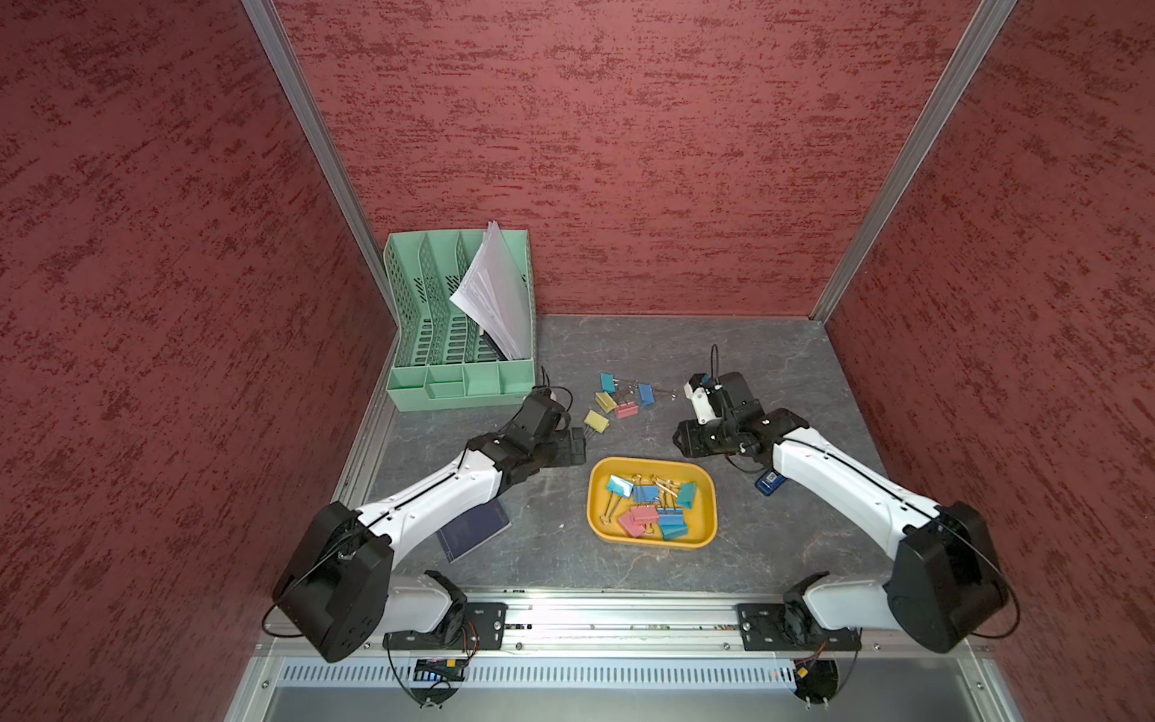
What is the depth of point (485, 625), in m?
0.753
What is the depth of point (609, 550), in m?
0.841
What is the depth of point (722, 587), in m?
0.801
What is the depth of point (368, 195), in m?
0.983
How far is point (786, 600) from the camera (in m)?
0.691
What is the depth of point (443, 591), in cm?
64.7
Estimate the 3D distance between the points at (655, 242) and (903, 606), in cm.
84.3
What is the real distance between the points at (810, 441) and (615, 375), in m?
0.581
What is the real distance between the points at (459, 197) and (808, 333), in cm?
97.6
